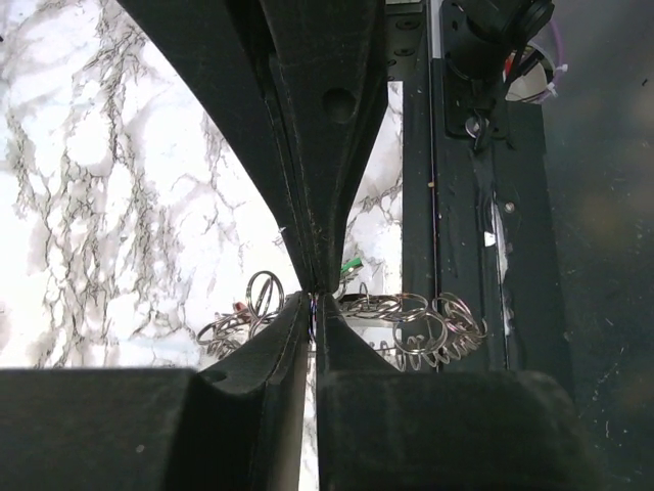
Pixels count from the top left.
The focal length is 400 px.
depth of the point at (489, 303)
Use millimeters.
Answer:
approximately 390 millimeters
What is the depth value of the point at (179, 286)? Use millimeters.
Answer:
approximately 377 millimeters
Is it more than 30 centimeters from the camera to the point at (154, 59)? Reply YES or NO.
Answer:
YES
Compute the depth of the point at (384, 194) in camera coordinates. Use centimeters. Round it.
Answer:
approximately 42 centimeters
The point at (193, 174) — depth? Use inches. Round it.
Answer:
approximately 16 inches
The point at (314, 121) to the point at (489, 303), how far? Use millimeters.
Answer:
approximately 345 millimeters
